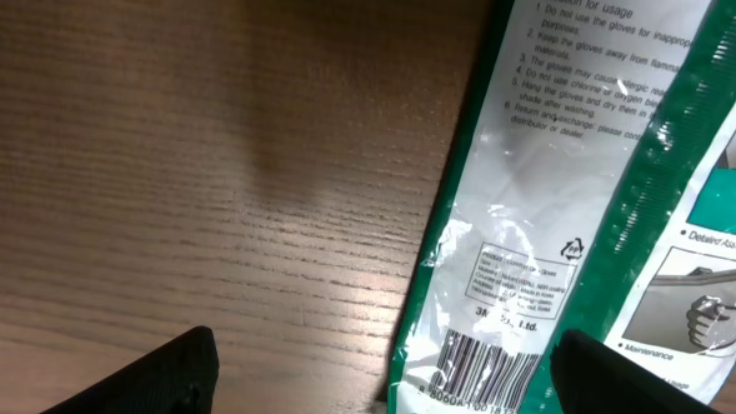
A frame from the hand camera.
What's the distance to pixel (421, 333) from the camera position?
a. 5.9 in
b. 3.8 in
a.
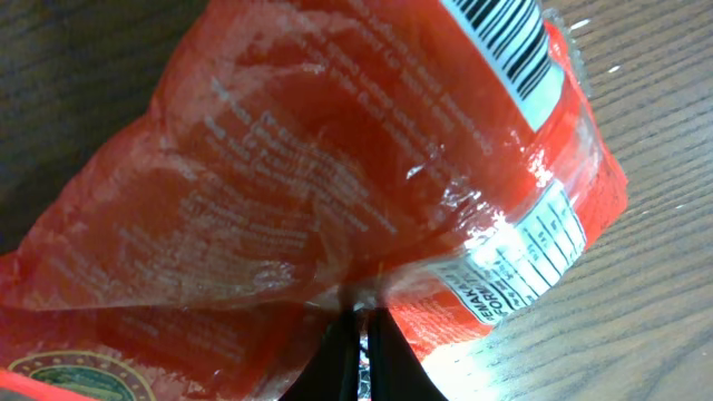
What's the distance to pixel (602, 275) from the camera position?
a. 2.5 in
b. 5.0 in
b.
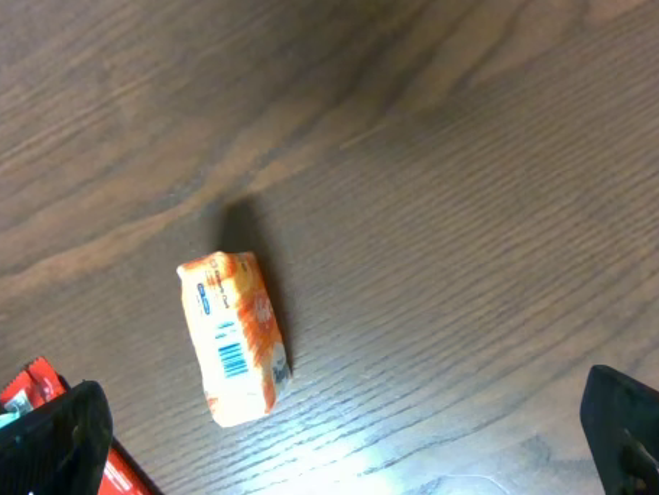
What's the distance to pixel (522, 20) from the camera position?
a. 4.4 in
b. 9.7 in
b.
